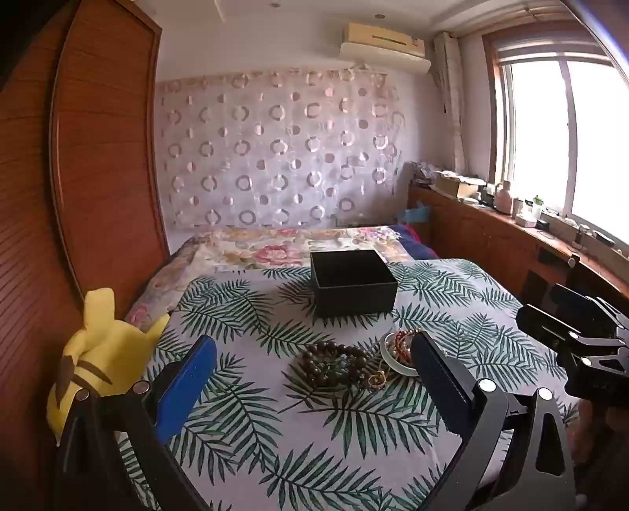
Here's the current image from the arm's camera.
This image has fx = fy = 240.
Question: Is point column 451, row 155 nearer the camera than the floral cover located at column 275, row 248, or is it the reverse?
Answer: floral cover located at column 275, row 248

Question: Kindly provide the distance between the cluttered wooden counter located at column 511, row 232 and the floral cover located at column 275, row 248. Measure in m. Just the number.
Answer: 1.44

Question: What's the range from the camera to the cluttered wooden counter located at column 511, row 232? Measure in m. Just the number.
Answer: 1.10

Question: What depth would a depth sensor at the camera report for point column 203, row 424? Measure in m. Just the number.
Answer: 0.20

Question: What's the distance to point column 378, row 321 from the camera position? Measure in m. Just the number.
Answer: 0.36

